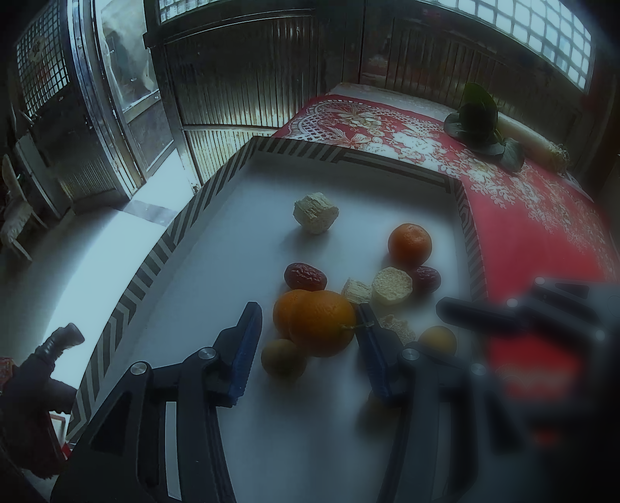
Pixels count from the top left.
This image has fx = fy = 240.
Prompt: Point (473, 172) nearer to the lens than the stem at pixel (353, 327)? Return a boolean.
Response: false

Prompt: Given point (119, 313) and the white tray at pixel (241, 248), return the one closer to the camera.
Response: Should be point (119, 313).

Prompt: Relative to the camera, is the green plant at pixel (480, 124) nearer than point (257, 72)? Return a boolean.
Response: true

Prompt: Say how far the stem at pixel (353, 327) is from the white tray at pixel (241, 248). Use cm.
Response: My estimate is 11.3 centimeters.

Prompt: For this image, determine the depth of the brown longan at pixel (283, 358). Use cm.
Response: Looks like 11.6 centimeters.

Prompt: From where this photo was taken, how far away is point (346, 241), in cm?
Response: Somewhere near 18.9 centimeters.

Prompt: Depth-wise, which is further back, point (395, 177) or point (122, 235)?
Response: That would be point (122, 235).

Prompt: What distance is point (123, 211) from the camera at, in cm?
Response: Roughly 135.6 centimeters.

